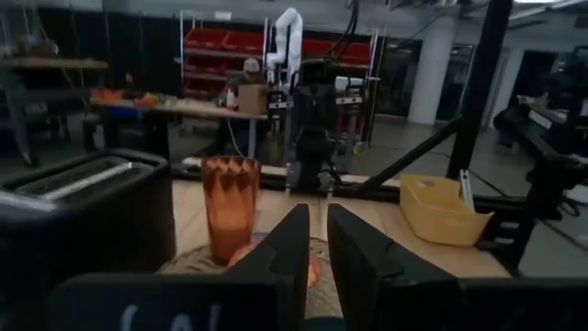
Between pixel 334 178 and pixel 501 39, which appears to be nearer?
pixel 501 39

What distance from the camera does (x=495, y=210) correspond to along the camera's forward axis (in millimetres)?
763

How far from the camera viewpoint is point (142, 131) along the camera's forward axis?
9.160ft

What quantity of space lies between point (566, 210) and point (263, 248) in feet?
3.359

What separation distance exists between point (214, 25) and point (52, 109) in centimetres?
245.1

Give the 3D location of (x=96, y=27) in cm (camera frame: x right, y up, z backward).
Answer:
(-272.8, 193.3, -403.3)

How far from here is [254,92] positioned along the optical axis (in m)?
2.778

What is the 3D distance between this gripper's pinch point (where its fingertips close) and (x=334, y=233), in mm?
17

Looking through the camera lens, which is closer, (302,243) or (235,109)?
(302,243)

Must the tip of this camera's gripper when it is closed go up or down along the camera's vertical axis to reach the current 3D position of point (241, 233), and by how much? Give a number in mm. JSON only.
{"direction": "down", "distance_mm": 82}

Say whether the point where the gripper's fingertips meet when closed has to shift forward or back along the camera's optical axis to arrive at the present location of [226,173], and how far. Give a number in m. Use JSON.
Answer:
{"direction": "forward", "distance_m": 0.311}

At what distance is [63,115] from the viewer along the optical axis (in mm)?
3549

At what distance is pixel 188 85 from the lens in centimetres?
449.6

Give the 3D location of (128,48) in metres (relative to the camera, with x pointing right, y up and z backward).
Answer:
(-2.381, 1.701, -4.182)

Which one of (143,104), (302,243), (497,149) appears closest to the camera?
(302,243)

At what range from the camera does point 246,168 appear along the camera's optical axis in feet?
1.533

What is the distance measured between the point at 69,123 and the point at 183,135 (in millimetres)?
1406

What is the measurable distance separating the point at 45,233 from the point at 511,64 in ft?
22.341

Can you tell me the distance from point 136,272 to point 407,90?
5.916 m

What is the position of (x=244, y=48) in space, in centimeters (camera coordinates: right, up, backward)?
(-76.6, 179.6, -444.3)

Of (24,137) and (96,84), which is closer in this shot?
(24,137)

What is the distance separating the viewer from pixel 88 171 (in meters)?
0.397

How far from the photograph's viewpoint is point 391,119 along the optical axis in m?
5.787

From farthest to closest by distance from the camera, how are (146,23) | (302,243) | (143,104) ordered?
1. (146,23)
2. (143,104)
3. (302,243)

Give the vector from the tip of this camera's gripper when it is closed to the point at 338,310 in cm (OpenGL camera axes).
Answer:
(4.7, -17.3, -29.1)

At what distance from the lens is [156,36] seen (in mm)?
4309

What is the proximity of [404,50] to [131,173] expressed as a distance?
587.0 centimetres
